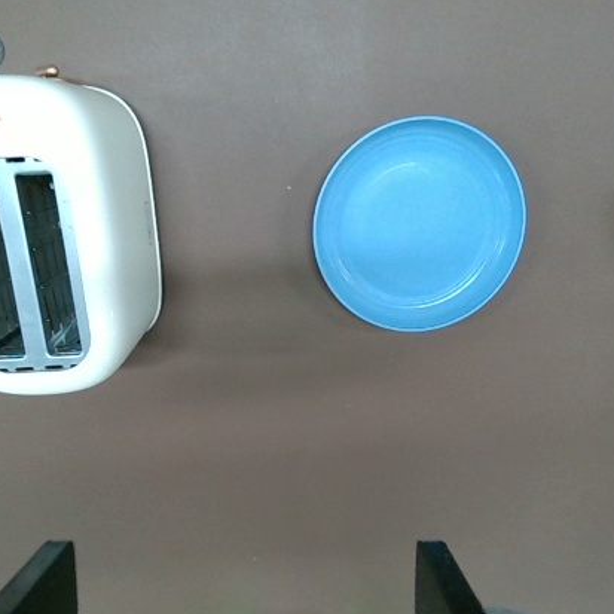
sideways move to the blue plate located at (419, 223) - 139 millimetres right
the blue plate depth (from camera) - 551 millimetres
